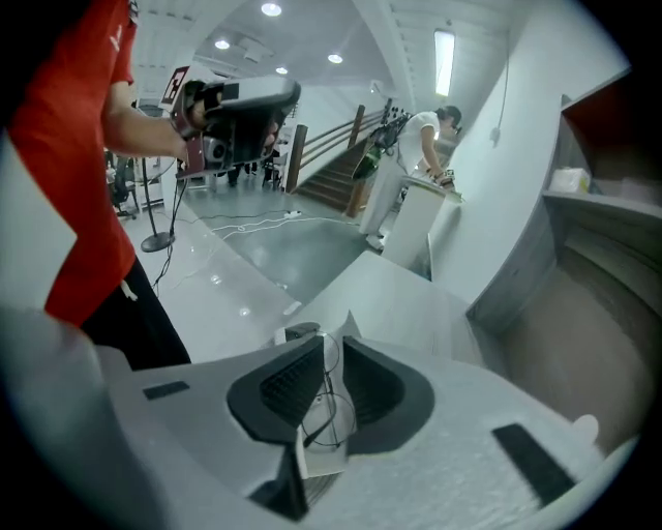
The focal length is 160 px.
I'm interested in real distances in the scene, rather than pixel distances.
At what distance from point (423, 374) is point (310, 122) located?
3760 millimetres

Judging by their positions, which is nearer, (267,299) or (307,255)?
(267,299)

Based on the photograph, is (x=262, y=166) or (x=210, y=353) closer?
(x=210, y=353)

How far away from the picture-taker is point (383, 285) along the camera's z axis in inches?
14.22

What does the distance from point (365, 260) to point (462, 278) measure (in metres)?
0.64

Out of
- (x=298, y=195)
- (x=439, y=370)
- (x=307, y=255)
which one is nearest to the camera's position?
(x=439, y=370)

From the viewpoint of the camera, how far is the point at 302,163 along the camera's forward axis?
2863 millimetres

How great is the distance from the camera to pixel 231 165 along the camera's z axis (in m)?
0.18

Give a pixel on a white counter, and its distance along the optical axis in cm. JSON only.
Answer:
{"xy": [418, 222], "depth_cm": 112.7}

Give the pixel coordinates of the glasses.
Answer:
[328,414]

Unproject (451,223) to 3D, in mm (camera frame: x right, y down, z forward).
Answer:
(1179, -374, 1296)

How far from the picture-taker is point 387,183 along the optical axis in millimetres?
1303

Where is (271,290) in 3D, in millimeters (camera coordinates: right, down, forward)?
(-453, 220, 1104)

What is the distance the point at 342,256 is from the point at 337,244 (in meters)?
0.20

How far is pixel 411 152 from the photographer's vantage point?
3.571 ft

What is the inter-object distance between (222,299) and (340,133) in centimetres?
435.8

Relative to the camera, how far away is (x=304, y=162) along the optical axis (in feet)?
9.52

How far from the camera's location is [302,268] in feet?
4.44

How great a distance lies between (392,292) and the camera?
1.141ft
